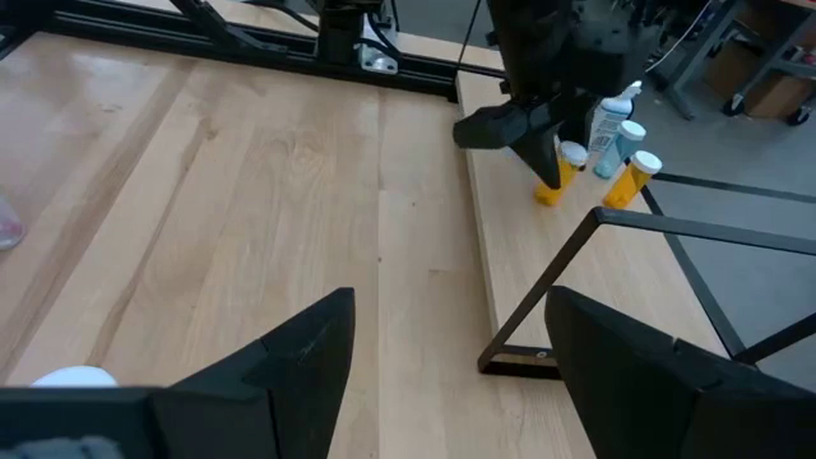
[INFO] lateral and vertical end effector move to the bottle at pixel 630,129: Right 21.3 centimeters, up 0.6 centimeters
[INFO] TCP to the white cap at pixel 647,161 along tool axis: 28.5 centimeters
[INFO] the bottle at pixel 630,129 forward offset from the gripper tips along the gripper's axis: 33.2 centimeters
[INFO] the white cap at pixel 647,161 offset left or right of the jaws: Right 21.0 centimeters
